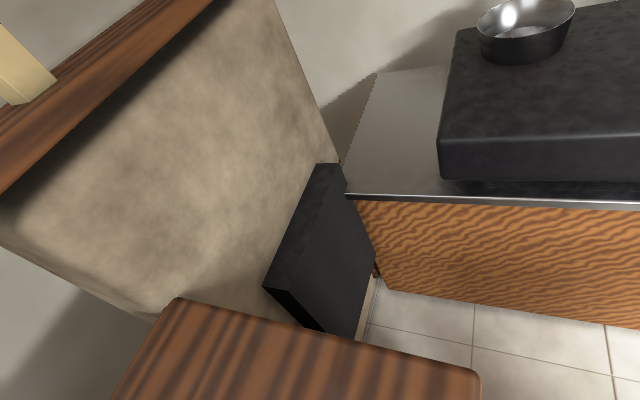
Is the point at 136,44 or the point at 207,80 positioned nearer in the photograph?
the point at 136,44

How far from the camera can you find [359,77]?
176.5cm

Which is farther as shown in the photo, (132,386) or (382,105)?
(382,105)

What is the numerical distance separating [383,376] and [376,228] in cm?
95.4

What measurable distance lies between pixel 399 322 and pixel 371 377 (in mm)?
1369

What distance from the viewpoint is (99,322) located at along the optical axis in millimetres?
1207

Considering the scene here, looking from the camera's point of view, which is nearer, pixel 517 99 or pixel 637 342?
pixel 517 99

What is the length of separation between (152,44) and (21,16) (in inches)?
27.87

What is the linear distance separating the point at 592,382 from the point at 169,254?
1651 mm

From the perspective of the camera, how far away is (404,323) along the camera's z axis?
1.71 meters

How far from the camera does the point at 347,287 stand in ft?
4.12

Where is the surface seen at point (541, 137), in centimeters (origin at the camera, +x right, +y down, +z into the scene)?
(56.5, -15.9, 84.4)

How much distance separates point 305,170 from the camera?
1121 millimetres

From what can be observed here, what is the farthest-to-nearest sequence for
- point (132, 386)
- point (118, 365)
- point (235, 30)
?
1. point (118, 365)
2. point (235, 30)
3. point (132, 386)

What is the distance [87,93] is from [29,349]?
0.96 meters

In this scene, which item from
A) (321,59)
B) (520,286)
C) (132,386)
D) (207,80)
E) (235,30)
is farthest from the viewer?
(321,59)

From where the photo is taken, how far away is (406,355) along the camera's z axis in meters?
0.46

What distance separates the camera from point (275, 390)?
485mm

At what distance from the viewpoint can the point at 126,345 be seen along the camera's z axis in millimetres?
1301

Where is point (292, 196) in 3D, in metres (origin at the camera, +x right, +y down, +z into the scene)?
(-0.088, -0.011, 1.054)

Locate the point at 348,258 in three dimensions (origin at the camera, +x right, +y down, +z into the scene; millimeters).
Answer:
(108, 222, 1254)

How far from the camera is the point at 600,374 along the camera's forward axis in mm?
1323

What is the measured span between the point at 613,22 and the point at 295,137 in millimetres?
1040
